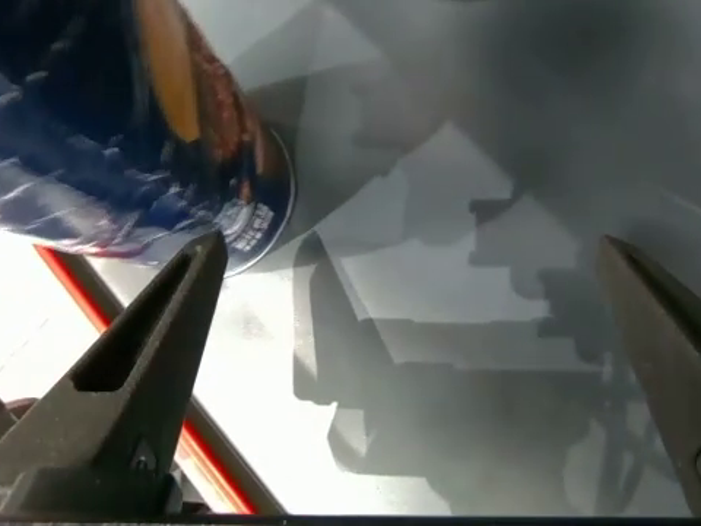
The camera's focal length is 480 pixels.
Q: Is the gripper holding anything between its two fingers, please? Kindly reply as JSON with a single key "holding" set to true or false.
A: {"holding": false}
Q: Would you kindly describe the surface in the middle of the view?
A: It is a smooth, pale grey or white surface with shadows cast across it.
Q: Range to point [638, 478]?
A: Approximately 6.4 inches.
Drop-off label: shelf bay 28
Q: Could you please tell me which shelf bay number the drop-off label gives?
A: Shelf bay 28
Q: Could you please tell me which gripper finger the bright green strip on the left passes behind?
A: The strip is actually red or orange rather than green, and it passes behind the left finger.
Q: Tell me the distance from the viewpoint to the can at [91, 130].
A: It's about 3.2 inches away.
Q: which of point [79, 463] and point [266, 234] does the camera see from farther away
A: It's point [266, 234].
